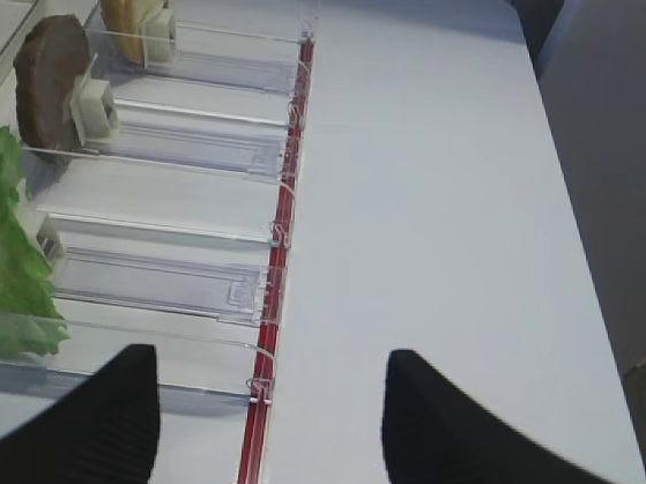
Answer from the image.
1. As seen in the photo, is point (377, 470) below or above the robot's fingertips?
In the photo, point (377, 470) is below the robot's fingertips.
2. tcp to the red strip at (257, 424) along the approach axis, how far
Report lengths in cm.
In the pointing direction, the distance still to close between the jaws and the red strip at (257, 424) is 13.3 cm.
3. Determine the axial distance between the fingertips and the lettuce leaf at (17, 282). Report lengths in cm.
Projected onto the approach axis, the distance from the fingertips to the lettuce leaf at (17, 282) comes to 13.4 cm.
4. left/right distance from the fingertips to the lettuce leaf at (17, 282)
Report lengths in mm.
Lining my fingers up with the lettuce leaf at (17, 282) takes a sideways move of 119 mm to the left.
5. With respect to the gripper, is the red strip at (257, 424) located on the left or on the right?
The red strip at (257, 424) is positioned to the gripper's left.
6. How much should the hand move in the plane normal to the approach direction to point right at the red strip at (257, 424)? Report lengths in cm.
To center the red strip at (257, 424) on the tool axis, the gripper moves 1.0 cm to the left and 11.6 cm down.
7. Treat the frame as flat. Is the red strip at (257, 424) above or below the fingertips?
The red strip at (257, 424) appears below the fingertips in the frame.
